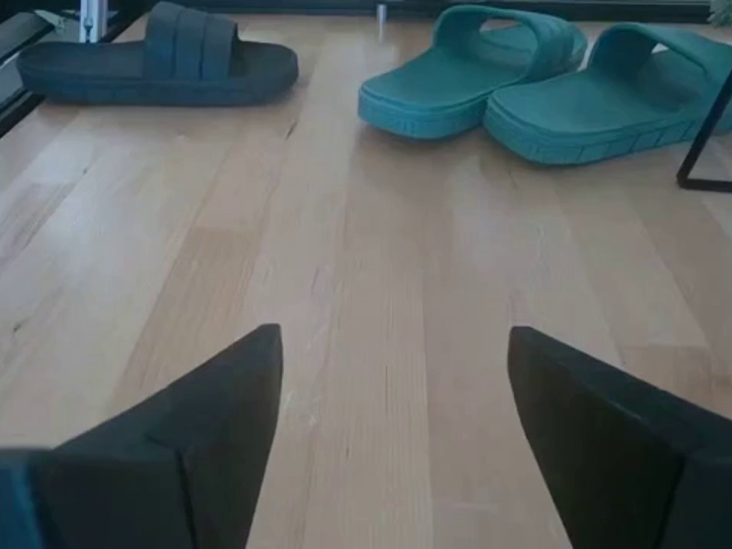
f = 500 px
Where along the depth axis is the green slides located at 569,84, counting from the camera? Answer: about 15.3 in
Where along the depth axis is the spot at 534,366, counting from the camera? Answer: about 3.8 in
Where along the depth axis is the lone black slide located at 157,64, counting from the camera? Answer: about 16.1 in
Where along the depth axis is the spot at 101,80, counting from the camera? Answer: about 16.2 in
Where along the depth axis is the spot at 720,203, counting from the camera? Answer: about 13.0 in
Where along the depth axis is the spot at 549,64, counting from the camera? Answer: about 16.1 in
